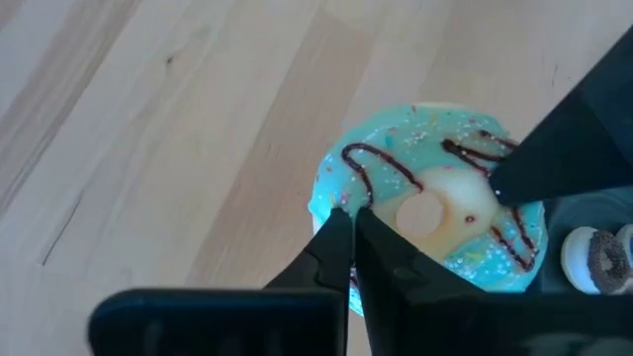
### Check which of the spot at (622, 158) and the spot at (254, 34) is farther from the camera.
the spot at (254, 34)

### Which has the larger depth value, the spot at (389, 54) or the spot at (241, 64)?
the spot at (389, 54)

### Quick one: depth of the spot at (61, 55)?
approximately 17.1 cm

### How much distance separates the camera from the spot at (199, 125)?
approximately 18.9 cm

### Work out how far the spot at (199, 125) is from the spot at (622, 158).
approximately 18.6 cm

